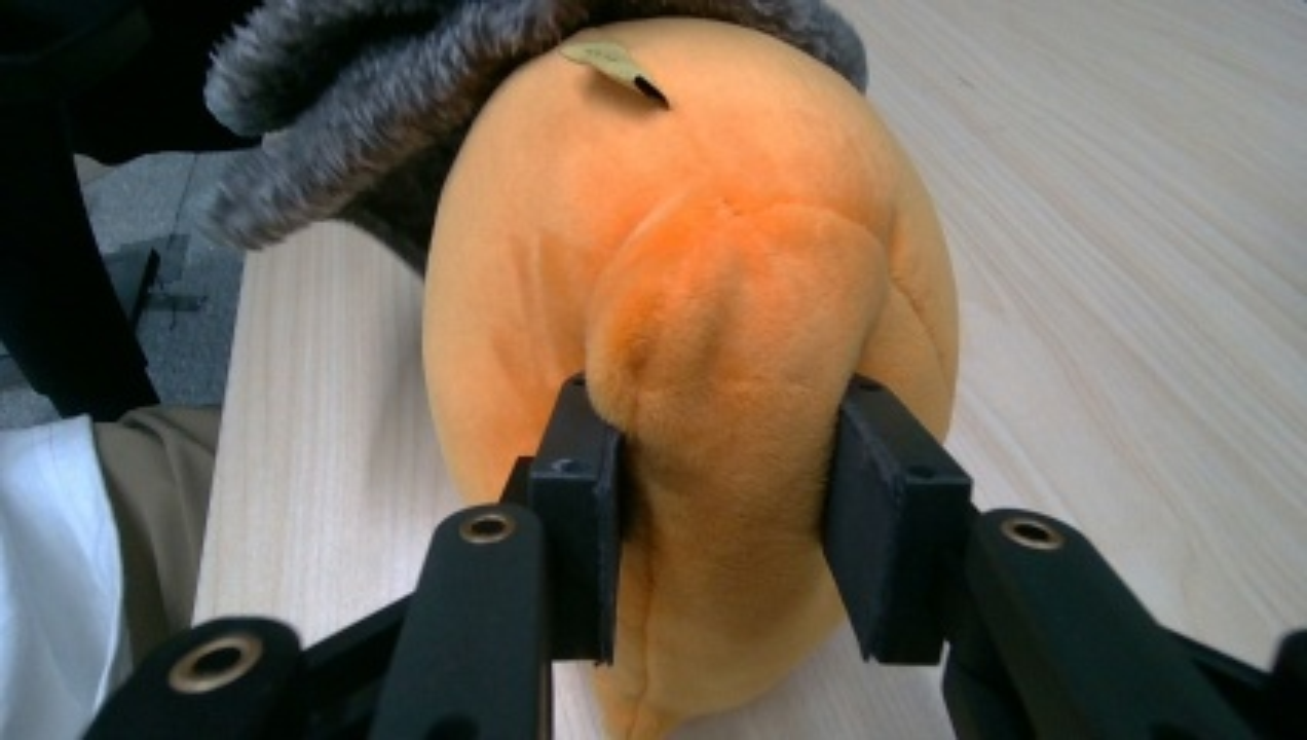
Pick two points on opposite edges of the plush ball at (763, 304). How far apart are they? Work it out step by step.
Physical size ≈ 9.4 cm
Endpoints: (464, 490), (930, 201)
Size in pixels = √((930 - 464)² + (490 - 201)²) = 548 px
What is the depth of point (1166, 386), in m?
0.213
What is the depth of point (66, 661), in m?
0.231
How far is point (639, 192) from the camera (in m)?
0.088
